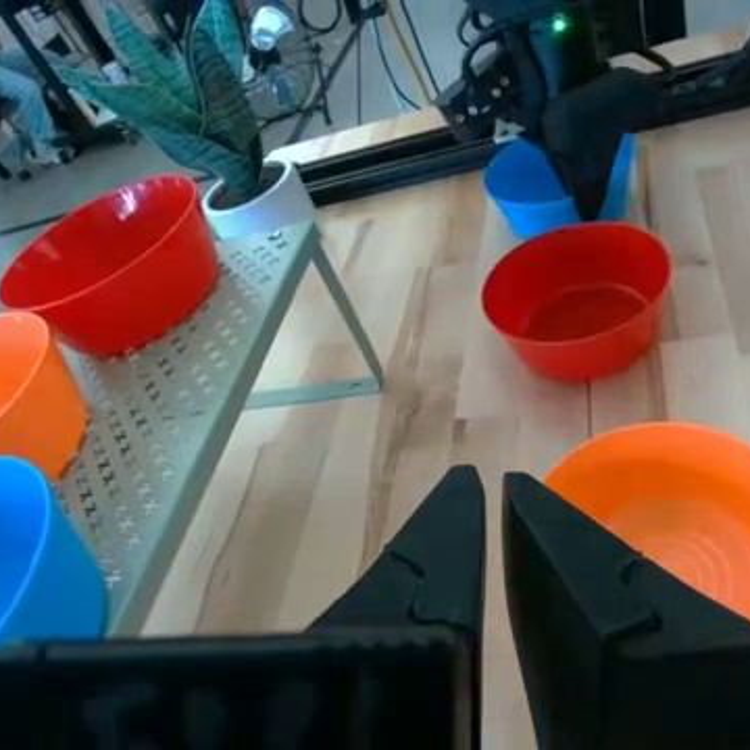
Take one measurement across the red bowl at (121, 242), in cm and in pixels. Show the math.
Actual size: about 9.4 cm
Edge pixels: (36, 313), (207, 227)
Apparent size = sqrt((207 - 36)^2 + (313 - 227)^2) = 191 px
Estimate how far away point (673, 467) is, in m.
0.335
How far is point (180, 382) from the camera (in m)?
0.325
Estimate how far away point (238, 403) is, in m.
0.311
